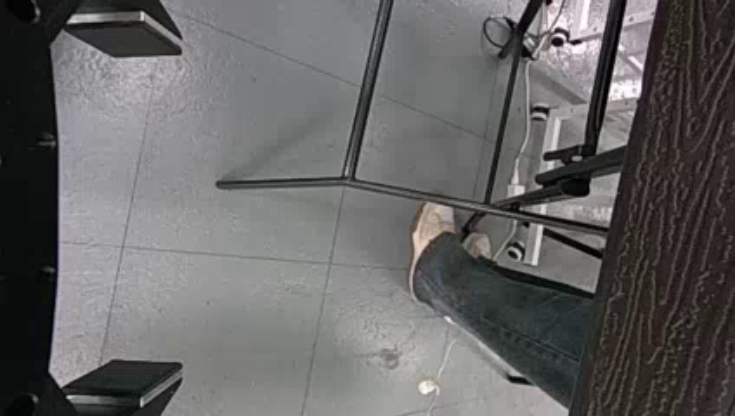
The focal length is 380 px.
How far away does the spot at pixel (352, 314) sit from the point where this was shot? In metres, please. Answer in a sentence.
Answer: The spot at pixel (352, 314) has a depth from the camera of 0.895 m.
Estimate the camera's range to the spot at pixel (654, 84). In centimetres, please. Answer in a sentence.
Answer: The distance from the camera to the spot at pixel (654, 84) is 9.8 cm.
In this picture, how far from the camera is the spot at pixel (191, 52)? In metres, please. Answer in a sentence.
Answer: In this image, the depth of the spot at pixel (191, 52) is roughly 0.650 m.
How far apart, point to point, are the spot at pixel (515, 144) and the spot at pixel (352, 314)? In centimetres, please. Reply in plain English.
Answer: Straight-line distance, the spot at pixel (515, 144) to the spot at pixel (352, 314): 72.2 cm.
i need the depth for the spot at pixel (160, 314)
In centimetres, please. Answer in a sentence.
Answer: The spot at pixel (160, 314) sits 66.2 cm from the camera.
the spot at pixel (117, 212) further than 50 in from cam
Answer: Nope.
